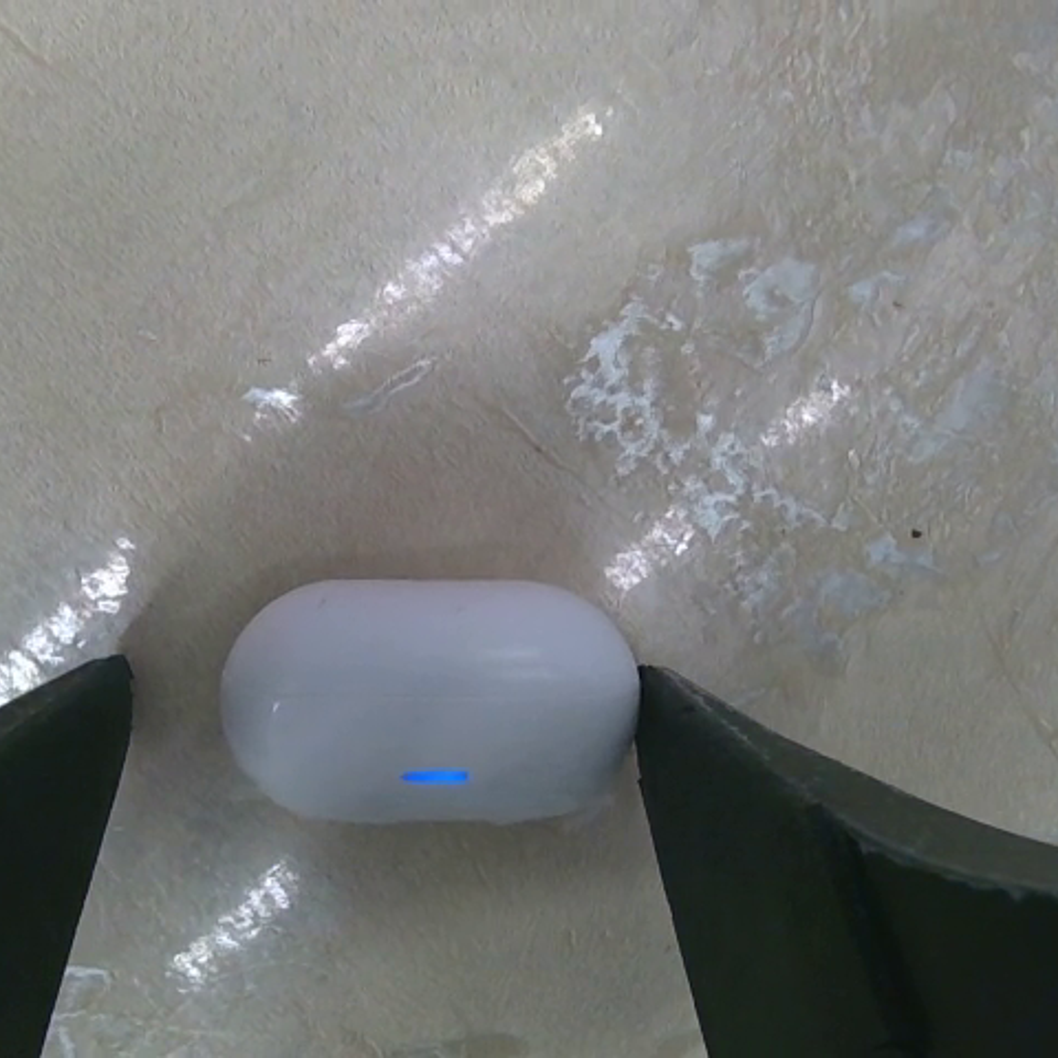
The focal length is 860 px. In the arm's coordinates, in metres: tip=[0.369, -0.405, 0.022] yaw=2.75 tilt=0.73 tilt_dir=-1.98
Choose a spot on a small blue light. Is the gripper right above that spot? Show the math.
Small blue light: pixel (439, 776)
Where the gripper would land: (378, 677)
Error right in the picture ≈ 0.010 m
Error up in the picture ≈ -0.010 m
Picture right, in the arm's axes = (cos(yaw), sin(yaw)) = (cos(2.75), sin(2.75)) = (-0.924, 0.382)
Picture up, in the arm's axes = (-sin(yaw), cos(yaw)) = (-0.382, -0.924)
Move = error right × picture right + error up × picture up = 0.010 × (-0.924, 0.382) + (-0.010) × (-0.382, -0.924) = (-0.005, 0.013) m
New position = tip + move = (0.369, -0.405) + (-0.005, 0.013) = (0.364, -0.392) m
Length of the move = √((-0.005)² + 0.013²) = 0.014 m
Lined up (within 0.02 m)? 0.014 < 0.02, so yes
